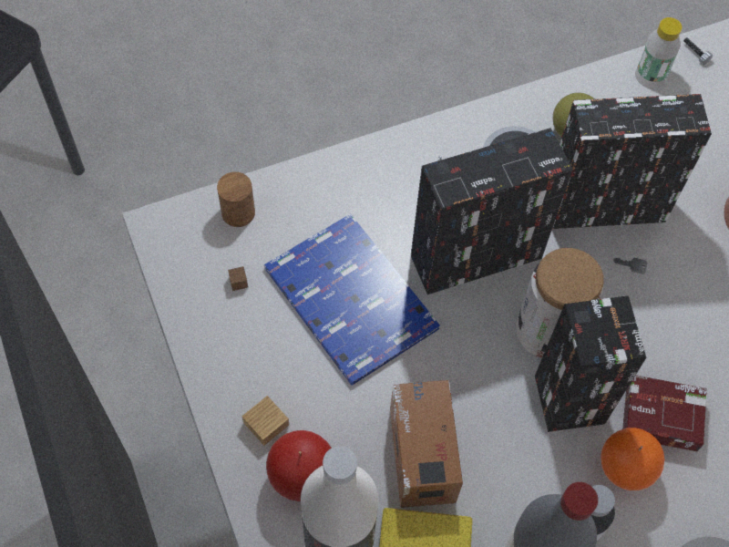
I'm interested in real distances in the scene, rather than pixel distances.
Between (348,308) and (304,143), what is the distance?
126.1cm

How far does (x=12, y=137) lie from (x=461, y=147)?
4.716ft

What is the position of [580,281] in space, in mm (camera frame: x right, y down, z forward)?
(243, 9, 1236)

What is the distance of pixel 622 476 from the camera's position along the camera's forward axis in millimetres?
1234

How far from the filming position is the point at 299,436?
4.033ft

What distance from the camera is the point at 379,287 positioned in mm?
1381

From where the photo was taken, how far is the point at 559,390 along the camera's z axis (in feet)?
4.041

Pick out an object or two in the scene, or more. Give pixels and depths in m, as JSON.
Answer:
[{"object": "jar", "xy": [555, 291], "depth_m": 1.230}, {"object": "bottle", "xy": [339, 503], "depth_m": 1.025}, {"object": "box", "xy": [667, 411], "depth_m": 1.295}, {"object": "cylinder", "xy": [236, 199], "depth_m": 1.375}]

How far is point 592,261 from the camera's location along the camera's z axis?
1.249 meters

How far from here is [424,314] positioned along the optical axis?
136.6 centimetres

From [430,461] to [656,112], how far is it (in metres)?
0.481

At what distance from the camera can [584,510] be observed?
0.958m

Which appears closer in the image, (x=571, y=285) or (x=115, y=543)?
(x=571, y=285)

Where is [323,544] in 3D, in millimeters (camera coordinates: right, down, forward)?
(-41, 269, 1094)

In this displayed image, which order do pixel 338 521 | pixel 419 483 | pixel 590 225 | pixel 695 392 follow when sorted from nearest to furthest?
pixel 338 521 → pixel 419 483 → pixel 695 392 → pixel 590 225

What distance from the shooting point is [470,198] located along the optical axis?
121.0 cm

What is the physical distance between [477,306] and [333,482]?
460 millimetres

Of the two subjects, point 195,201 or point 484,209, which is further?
point 195,201
